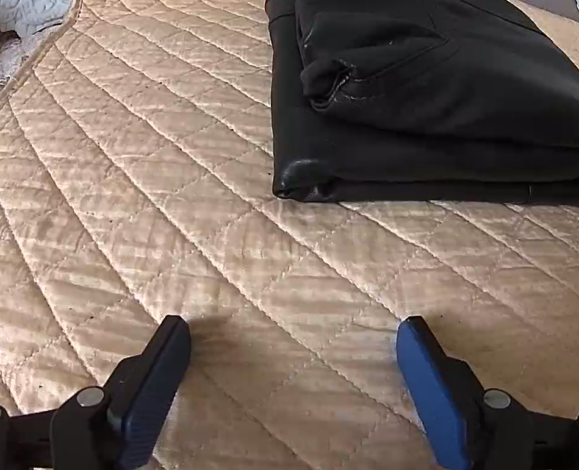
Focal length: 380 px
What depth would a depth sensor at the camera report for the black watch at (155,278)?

can't see any black watch

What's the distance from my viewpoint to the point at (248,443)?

around 8.9 cm

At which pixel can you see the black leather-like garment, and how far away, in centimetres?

(430,99), 12.6 cm

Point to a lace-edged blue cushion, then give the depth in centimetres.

not in view

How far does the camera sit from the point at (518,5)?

around 33.1 cm

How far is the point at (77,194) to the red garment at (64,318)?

red garment not visible

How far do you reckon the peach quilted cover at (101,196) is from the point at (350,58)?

around 11.4 cm

